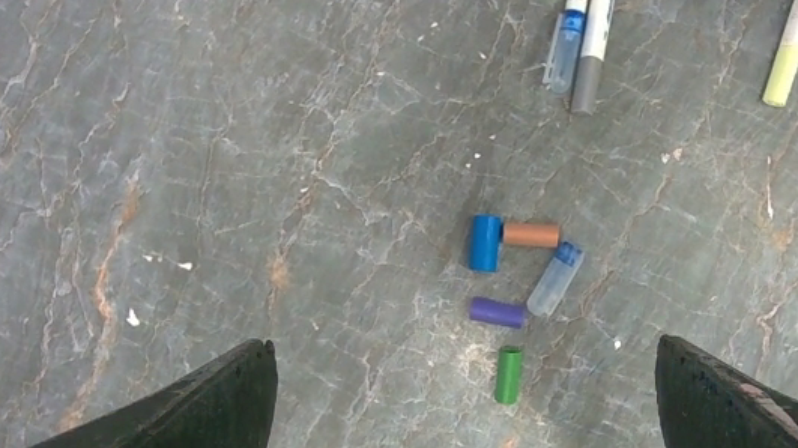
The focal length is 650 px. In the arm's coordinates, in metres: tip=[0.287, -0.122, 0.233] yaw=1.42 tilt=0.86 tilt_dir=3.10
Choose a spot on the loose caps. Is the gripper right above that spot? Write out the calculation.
Loose caps: at (499, 313)
Where the gripper would land: (514, 290)
Error right in the image: about -0.008 m
Error up in the image: about -0.012 m
Image right, in the arm's axes = (cos(yaw), sin(yaw)) = (cos(1.42), sin(1.42)) = (0.150, 0.989)
Image up, in the arm's axes = (-sin(yaw), cos(yaw)) = (-0.989, 0.150)
Move = error right * image right + error up * image up = -0.008 * (0.150, 0.989) + (-0.012) * (-0.989, 0.150) = (0.011, -0.010) m
Goal = tip + move = (0.287, -0.122) + (0.011, -0.010) = (0.298, -0.132) m
Distance to move = sqrt(0.011^2 + (-0.010)^2) = 0.015 m
Lined up (within 0.02 m)? 0.015 < 0.02, so yes
